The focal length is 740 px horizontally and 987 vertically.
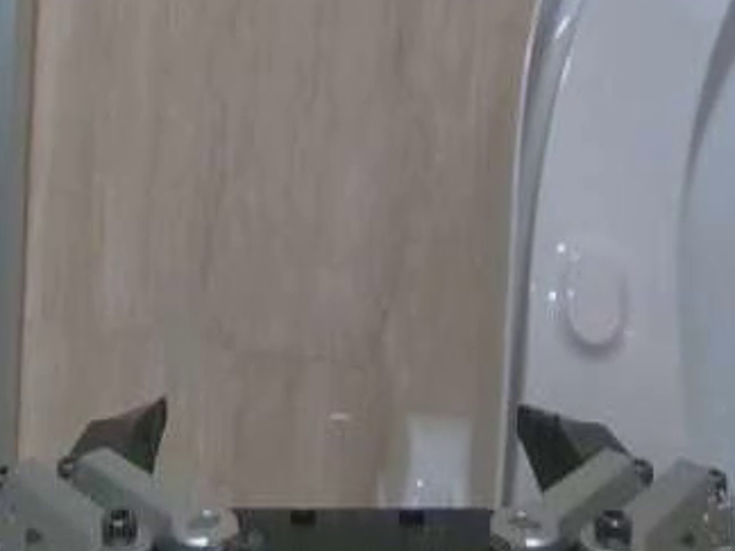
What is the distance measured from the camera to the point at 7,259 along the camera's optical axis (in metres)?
0.654

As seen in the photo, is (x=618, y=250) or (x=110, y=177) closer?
(x=618, y=250)

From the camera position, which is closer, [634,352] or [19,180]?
[634,352]

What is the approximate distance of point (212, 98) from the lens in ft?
2.204

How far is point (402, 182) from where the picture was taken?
695 millimetres

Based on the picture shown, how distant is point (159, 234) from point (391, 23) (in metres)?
0.260

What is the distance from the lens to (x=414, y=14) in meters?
0.686

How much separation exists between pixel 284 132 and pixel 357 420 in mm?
212

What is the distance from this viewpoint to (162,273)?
67.3 centimetres

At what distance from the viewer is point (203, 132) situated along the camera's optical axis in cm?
67.2

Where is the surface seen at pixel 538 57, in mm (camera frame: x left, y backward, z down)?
(-96, -425, -94)

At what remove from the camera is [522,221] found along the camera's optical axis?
40.0cm

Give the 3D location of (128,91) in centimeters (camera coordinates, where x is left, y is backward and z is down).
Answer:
(22.4, -66.4, -12.7)

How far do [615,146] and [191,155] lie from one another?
1.305 ft

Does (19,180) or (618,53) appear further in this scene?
(19,180)

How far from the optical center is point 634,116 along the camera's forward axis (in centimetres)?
41.6

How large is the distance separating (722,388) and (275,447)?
382 mm

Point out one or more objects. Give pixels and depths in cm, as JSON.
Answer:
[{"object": "lid", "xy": [604, 94], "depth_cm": 41.8}]
